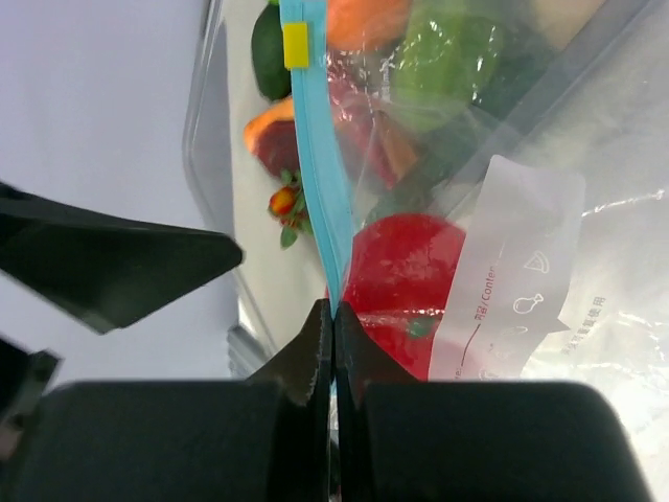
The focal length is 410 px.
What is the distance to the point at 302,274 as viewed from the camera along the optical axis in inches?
19.00

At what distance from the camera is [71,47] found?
47.5 cm

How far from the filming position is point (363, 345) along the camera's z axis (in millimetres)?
99

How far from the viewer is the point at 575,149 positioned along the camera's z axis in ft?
0.770

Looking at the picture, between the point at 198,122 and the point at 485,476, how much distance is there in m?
0.490

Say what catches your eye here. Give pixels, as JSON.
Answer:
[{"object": "red toy fruit", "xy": [402, 277]}, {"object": "clear zip-top bag", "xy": [523, 241]}, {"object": "light-blue zipper strip", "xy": [314, 136]}]

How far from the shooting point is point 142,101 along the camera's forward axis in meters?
0.540

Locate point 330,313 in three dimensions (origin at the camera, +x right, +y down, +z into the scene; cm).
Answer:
(-0.2, 1.8, 12.8)

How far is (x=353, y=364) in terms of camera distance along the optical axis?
0.283 feet

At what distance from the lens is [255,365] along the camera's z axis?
26.56 inches

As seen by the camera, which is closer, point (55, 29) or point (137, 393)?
point (137, 393)

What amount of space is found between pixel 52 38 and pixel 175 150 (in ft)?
0.594

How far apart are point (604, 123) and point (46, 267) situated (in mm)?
277

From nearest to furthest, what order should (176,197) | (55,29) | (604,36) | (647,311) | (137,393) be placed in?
1. (137,393)
2. (604,36)
3. (647,311)
4. (55,29)
5. (176,197)

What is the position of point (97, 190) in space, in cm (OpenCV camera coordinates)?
(-32.0, -8.6, 54.0)

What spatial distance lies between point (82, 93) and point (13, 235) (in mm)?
450

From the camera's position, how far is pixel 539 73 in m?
0.230

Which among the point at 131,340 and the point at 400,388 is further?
the point at 131,340
